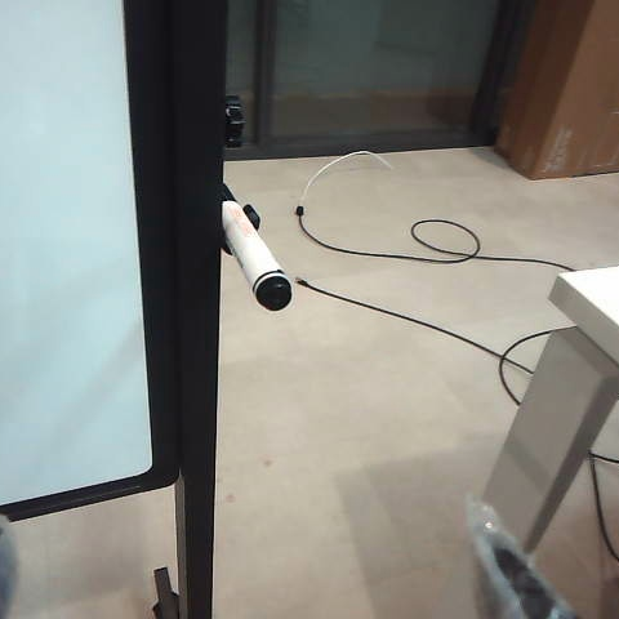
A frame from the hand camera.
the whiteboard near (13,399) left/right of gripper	Left
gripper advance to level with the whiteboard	16.3 cm
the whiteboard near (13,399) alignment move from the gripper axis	Left: 13.5 cm, down: 11.2 cm
